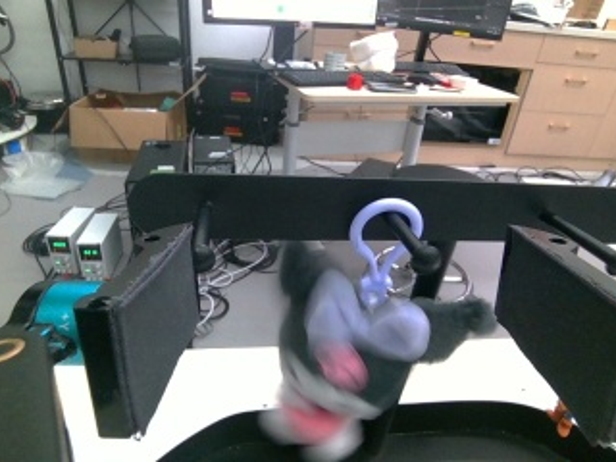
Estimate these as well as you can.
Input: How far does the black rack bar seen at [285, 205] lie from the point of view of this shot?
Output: 15 centimetres.
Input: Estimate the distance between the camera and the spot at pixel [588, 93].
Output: 246 centimetres.
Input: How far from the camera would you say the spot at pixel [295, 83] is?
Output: 126 centimetres.
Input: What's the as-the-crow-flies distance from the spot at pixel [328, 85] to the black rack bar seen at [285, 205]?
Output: 121 centimetres.
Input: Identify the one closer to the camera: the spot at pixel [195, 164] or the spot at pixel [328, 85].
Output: The spot at pixel [328, 85].
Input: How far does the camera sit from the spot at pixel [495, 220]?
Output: 16 centimetres.
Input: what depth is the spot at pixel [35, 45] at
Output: 250 centimetres.
